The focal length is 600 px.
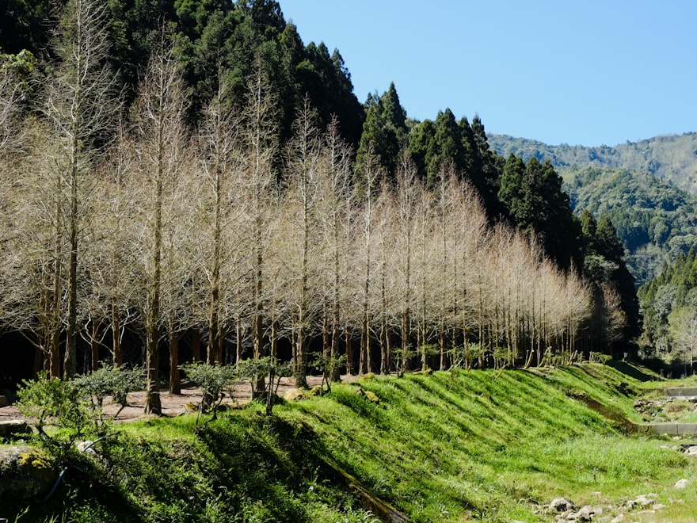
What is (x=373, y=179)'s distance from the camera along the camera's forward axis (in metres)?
27.8

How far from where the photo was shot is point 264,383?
19.9 meters

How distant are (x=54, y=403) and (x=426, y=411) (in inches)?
584

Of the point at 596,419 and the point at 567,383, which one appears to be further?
the point at 567,383

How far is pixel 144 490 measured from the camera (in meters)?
9.73

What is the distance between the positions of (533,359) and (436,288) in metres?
29.8

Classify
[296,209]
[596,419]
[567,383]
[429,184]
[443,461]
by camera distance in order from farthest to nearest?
[429,184] → [567,383] → [596,419] → [296,209] → [443,461]

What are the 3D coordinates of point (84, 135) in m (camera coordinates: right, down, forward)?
(-5.58, -2.67, 12.79)

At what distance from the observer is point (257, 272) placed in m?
18.6

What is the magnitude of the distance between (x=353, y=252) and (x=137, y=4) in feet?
133

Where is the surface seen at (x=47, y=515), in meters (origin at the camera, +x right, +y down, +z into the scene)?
(-4.01, 3.39, 8.07)

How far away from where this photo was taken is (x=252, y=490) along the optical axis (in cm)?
1153

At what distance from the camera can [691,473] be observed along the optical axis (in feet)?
64.9

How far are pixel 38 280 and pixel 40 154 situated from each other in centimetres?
527

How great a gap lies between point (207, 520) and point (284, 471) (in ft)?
9.92

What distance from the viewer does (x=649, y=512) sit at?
14.6m

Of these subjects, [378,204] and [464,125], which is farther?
[464,125]

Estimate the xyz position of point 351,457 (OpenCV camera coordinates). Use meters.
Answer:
(0.07, 4.96, 15.19)

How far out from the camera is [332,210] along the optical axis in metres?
23.5

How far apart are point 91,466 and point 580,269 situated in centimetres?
7277

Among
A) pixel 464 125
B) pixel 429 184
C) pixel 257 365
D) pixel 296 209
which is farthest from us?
pixel 464 125

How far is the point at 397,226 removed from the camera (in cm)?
3275
